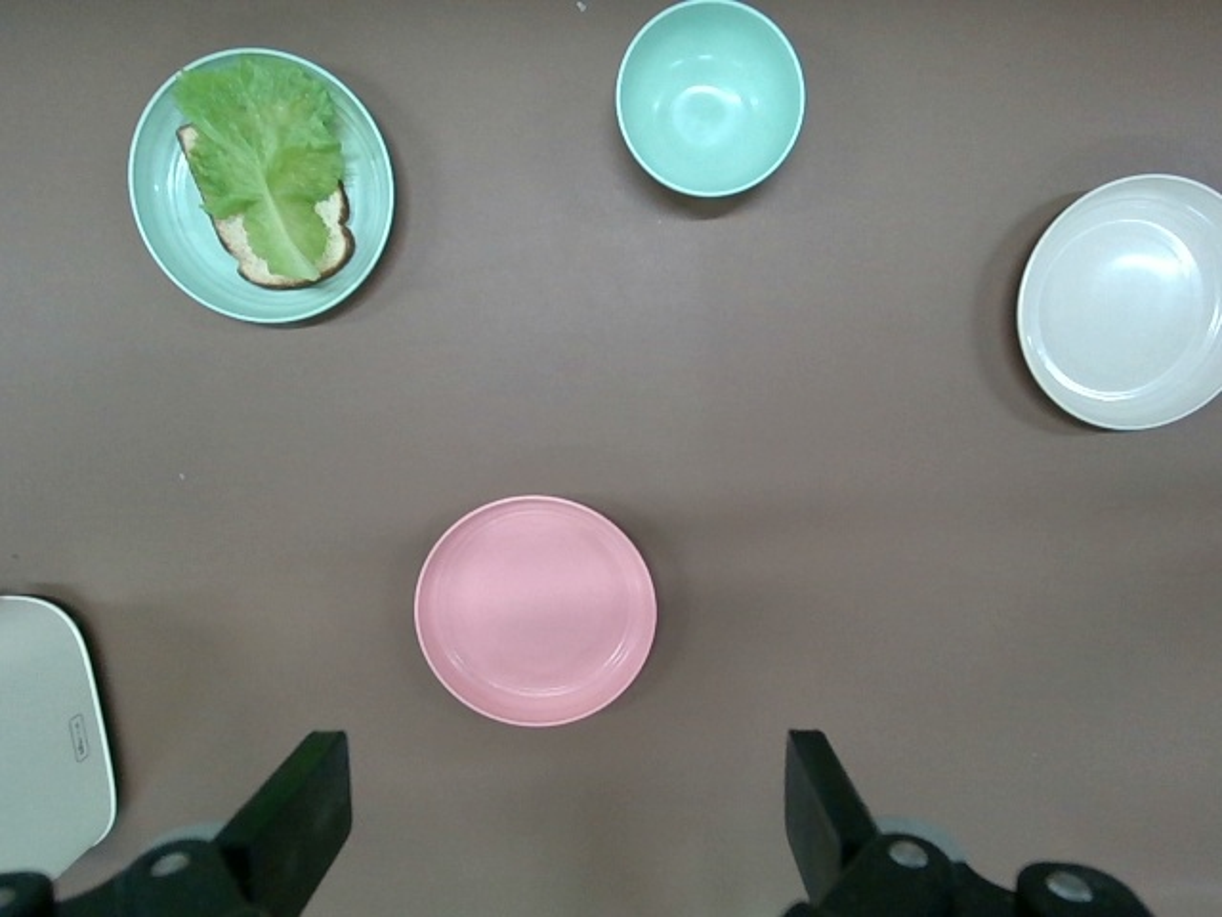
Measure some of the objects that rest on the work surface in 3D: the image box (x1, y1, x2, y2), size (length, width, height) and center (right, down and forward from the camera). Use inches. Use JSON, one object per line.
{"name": "mint green plate", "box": [128, 48, 395, 325], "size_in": [7.8, 7.8, 0.7], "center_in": [-10.5, -8.2, 22.5]}
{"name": "pink plate", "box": [416, 497, 657, 726], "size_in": [7.6, 7.5, 0.8], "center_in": [-2.4, 5.0, 24.3]}

